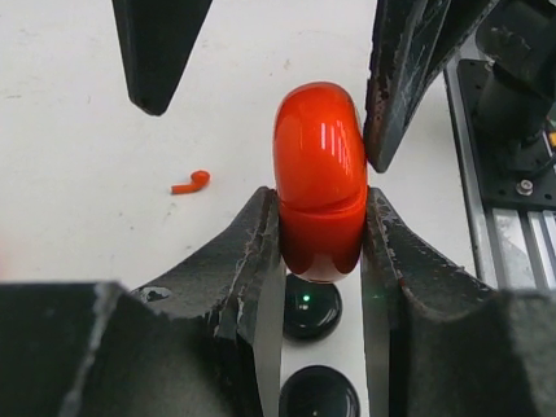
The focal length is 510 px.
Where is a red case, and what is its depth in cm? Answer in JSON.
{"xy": [320, 176], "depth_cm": 11.3}
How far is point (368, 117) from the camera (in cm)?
12.7
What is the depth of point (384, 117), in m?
0.125
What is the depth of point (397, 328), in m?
0.065
